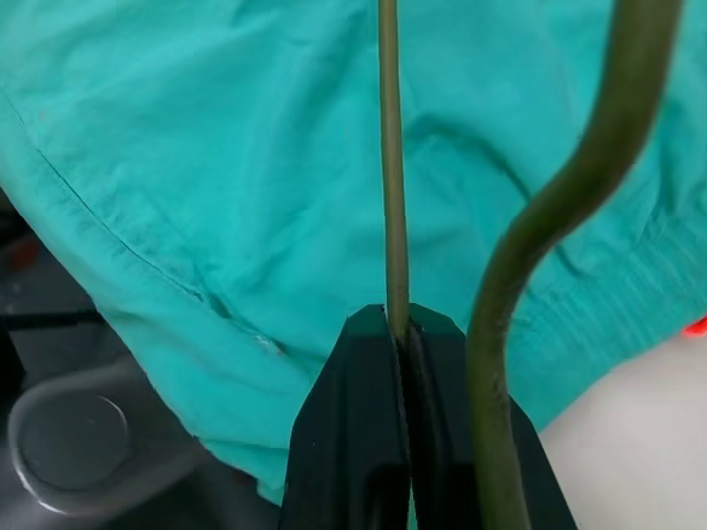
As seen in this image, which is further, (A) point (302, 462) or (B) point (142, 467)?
(B) point (142, 467)

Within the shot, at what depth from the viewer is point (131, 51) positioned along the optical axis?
17.5 cm

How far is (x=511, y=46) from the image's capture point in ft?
0.537

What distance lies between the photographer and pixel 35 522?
24.7cm

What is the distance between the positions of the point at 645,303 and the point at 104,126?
0.188 m

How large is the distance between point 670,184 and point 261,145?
0.441ft

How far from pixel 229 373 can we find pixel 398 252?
0.076m

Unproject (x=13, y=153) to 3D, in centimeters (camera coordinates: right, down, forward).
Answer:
(-12.3, -4.0, 16.9)

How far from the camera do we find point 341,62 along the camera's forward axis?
0.552 ft

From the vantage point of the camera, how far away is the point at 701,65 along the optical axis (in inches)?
6.41

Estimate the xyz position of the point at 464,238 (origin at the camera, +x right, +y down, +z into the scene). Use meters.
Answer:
(0.036, -0.009, 0.156)

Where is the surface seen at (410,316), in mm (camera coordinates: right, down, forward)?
(10, 9, 87)

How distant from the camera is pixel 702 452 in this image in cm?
15.4

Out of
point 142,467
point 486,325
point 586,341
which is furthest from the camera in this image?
point 142,467

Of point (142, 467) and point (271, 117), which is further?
point (142, 467)

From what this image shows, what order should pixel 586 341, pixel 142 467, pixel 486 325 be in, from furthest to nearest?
1. pixel 142 467
2. pixel 586 341
3. pixel 486 325

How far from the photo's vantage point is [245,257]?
6.13 inches

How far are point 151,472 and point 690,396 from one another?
0.946 feet

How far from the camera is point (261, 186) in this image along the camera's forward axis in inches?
6.34

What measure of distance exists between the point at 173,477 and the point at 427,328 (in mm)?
299

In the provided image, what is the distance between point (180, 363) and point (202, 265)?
3.3 centimetres

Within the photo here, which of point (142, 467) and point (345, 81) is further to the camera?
point (142, 467)

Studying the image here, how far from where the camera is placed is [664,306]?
0.480ft
